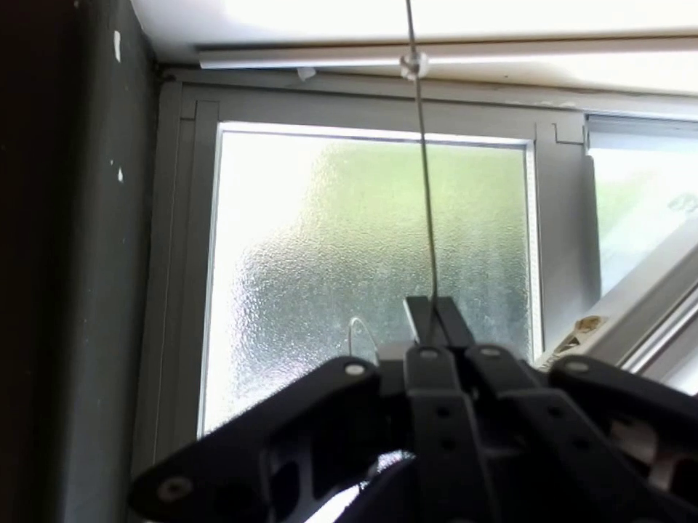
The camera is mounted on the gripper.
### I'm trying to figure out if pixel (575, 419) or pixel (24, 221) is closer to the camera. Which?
pixel (575, 419)

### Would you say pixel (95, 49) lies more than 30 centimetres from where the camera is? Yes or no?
no

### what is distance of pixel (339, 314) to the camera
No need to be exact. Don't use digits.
thirty centimetres

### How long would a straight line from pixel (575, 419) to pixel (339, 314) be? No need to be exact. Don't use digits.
twenty-one centimetres

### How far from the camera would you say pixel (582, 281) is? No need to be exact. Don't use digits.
thirty-two centimetres

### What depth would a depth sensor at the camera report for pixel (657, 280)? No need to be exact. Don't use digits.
thirty centimetres

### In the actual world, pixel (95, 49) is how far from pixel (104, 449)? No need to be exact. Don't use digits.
eighteen centimetres

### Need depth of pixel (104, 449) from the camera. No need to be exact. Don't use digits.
twenty-four centimetres

